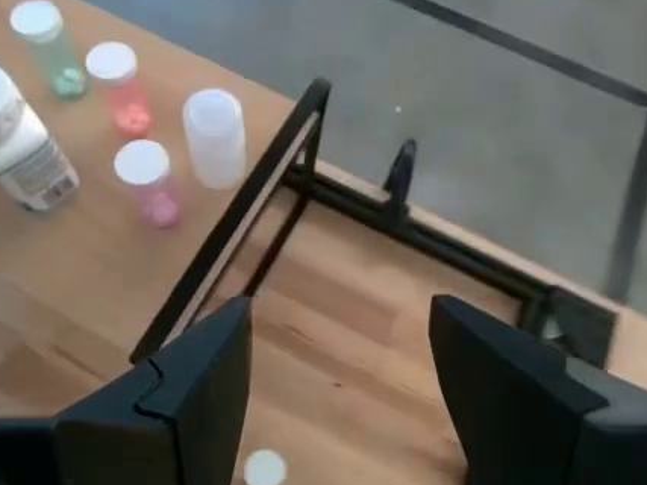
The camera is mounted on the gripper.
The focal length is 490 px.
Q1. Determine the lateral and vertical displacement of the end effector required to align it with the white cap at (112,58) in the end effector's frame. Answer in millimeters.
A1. Left 116 mm / up 51 mm

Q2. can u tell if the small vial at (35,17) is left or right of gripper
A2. Left

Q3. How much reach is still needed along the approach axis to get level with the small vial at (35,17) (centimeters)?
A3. 20.4 cm

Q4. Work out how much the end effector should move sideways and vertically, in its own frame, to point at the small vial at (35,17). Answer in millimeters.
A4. Left 162 mm / up 73 mm

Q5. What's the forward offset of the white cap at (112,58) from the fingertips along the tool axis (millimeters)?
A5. 189 mm

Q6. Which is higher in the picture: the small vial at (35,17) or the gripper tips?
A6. The small vial at (35,17)

